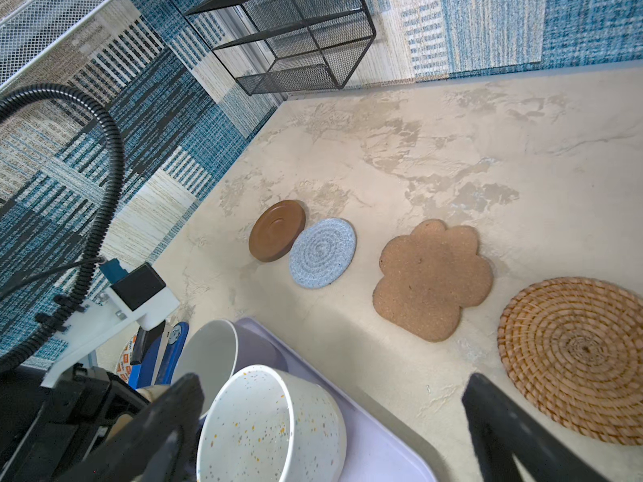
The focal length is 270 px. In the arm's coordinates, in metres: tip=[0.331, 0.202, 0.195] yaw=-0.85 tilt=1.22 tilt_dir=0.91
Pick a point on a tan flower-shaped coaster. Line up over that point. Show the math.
Tan flower-shaped coaster: pixel (438, 276)
Spot straight below the gripper: (436, 442)
Offset right in the image ≈ 0.036 m
Offset up in the image ≈ 0.128 m
Image right, in the arm's axes = (cos(yaw), sin(yaw)) = (cos(-0.85), sin(-0.85)) = (0.660, -0.751)
Image up, in the arm's axes = (-sin(yaw), cos(yaw)) = (0.751, 0.660)
Move = offset right * image right + offset up * image up = 0.036 * (0.660, -0.751) + 0.128 * (0.751, 0.660) = (0.120, 0.057) m
Goal = tip + move = (0.331, 0.202) + (0.120, 0.057) = (0.451, 0.259) m
Length of the move = sqrt(0.120^2 + 0.057^2) = 0.133 m
Already lined up (within 0.02 m)? 0.133 >= 0.02, so no
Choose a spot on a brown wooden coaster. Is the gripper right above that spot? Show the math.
Brown wooden coaster: pixel (279, 225)
Spot straight below the gripper: (436, 442)
Offset right in the image ≈ -0.180 m
Offset up in the image ≈ 0.287 m
Image right, in the arm's axes = (cos(yaw), sin(yaw)) = (cos(-0.85), sin(-0.85)) = (0.660, -0.751)
Image up, in the arm's axes = (-sin(yaw), cos(yaw)) = (0.751, 0.660)
Move = offset right * image right + offset up * image up = -0.180 * (0.660, -0.751) + 0.287 * (0.751, 0.660) = (0.097, 0.325) m
Goal = tip + move = (0.331, 0.202) + (0.097, 0.325) = (0.428, 0.527) m
Length of the move = sqrt(0.097^2 + 0.325^2) = 0.339 m
Lined up (within 0.02 m)? 0.339 >= 0.02, so no
